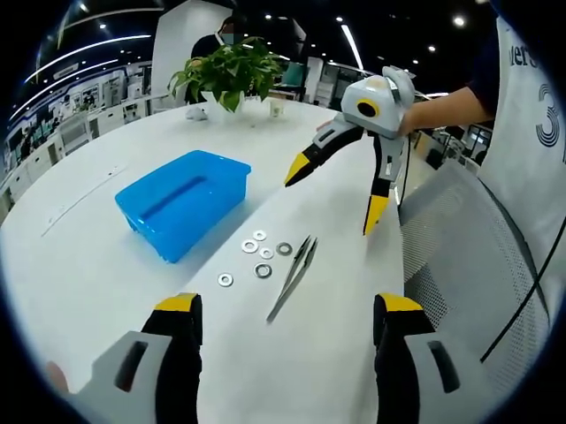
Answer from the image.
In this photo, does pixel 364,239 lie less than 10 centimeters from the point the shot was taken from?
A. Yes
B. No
B.

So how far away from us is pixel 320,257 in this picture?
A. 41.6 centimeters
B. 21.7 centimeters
B.

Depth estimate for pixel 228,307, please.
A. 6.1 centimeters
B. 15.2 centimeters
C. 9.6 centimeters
B.

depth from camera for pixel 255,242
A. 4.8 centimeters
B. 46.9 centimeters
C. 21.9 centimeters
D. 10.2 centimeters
C.

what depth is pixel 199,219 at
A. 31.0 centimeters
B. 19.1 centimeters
B.

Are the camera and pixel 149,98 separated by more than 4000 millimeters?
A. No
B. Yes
A.

